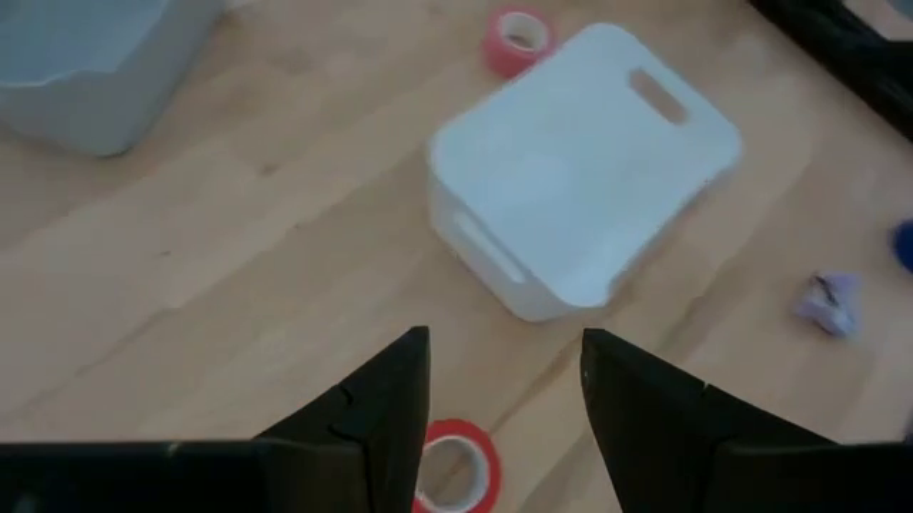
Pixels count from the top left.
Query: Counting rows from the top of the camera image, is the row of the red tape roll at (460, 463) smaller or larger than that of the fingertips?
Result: The row number is larger for the red tape roll at (460, 463).
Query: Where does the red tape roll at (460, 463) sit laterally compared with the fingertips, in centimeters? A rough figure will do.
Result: Estimate: 1 centimeter to the left.
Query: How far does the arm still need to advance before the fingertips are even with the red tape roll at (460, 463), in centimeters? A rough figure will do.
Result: Estimated 13 centimeters.
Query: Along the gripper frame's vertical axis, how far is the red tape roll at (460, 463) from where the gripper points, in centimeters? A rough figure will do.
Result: Move the gripper 16 centimeters down.
